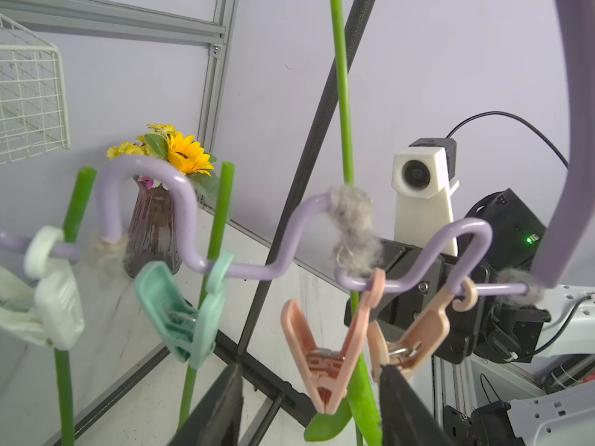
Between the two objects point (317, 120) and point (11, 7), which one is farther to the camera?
point (11, 7)

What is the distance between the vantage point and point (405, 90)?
545mm

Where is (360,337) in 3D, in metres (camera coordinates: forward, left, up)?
(0.107, -0.024, -0.040)

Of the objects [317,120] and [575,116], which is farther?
[317,120]

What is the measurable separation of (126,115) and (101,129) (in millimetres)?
51

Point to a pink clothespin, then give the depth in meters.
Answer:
(296, 333), 0.121 meters

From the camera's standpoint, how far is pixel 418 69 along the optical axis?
1.713ft

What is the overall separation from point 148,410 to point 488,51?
748mm

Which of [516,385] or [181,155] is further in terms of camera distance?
[516,385]

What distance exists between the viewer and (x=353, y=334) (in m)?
0.110

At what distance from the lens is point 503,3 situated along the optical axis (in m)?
0.440

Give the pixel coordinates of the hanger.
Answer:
[584,120]

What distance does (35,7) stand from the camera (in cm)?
33.6

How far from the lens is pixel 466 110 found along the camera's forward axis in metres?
0.519

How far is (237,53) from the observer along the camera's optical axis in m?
0.643

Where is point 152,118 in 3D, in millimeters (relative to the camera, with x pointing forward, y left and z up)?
(588, 286, 195)

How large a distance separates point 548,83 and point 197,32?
63.7 cm

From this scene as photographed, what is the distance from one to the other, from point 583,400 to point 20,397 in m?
0.714

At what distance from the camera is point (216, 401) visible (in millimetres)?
76
